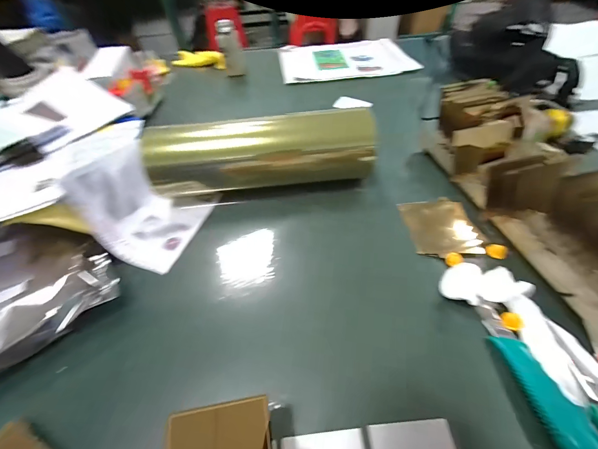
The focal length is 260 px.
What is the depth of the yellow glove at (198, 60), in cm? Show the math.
Edges: (171, 62), (225, 65)
Actual size ≈ 16.6 cm
Size in the image = √((225 - 171)² + (65 - 62)²) = 54 px
Depth = focal length × actual size / size in the image = 260 × 16.6 / 54 = 79.9 cm
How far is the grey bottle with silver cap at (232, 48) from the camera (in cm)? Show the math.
Edges: (222, 19), (239, 76)
Actual size ≈ 16.6 cm
Size in the image = √((239 - 222)² + (76 - 19)²) = 59 px
Depth = focal length × actual size / size in the image = 260 × 16.6 / 59 = 73.2 cm
